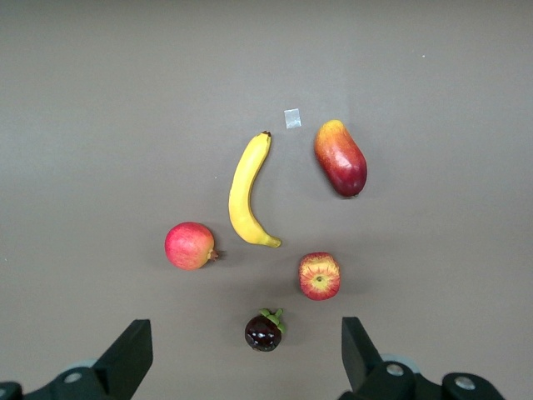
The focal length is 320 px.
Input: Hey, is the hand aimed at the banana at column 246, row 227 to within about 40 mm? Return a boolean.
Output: True
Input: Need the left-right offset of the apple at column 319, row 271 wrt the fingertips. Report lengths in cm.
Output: Right by 8.5 cm.
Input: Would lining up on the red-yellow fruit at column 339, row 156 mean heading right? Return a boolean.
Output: True
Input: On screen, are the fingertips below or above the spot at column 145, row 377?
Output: Above.
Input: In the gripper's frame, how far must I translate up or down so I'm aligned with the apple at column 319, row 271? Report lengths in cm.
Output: Down by 6.7 cm.
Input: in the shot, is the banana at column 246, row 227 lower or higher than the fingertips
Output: Higher.
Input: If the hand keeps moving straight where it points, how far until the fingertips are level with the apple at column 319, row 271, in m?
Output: About 0.316 m.
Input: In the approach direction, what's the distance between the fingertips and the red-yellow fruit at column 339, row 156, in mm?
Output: About 325 mm.
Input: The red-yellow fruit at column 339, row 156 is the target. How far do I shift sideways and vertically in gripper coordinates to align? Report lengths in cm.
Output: Right by 11.4 cm / up by 10.4 cm.
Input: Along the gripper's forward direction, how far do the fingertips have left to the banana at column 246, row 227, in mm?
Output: About 356 mm.
